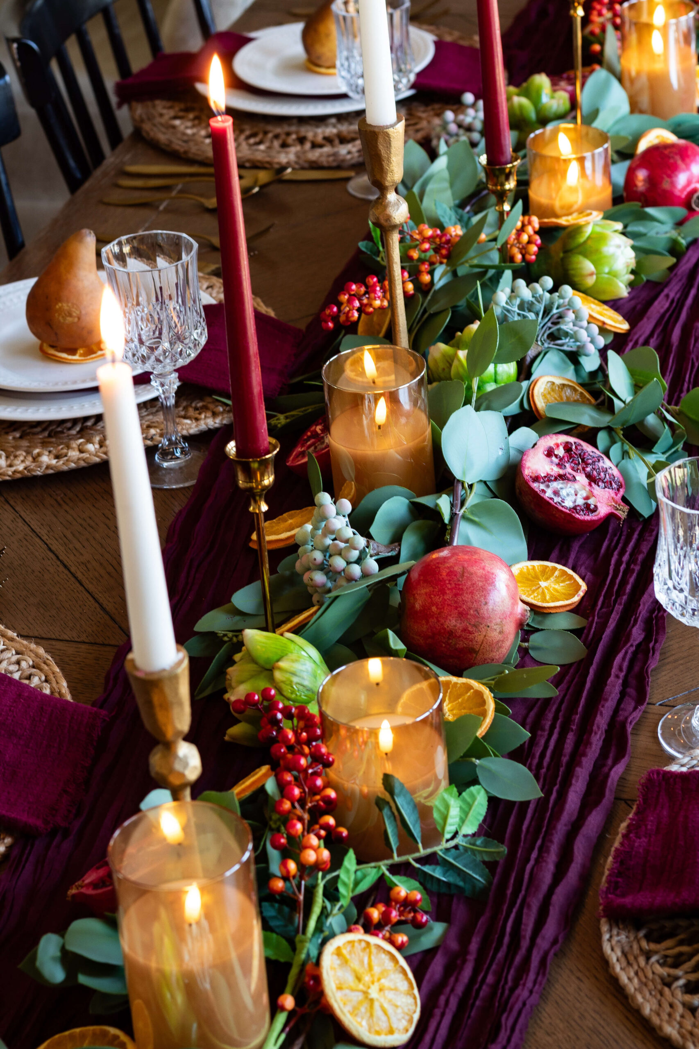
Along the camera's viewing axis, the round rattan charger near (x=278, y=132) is 178 cm out.
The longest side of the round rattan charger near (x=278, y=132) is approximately 35 cm.
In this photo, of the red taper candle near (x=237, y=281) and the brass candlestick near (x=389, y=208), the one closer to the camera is the red taper candle.
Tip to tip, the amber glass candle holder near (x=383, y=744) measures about 11 cm.
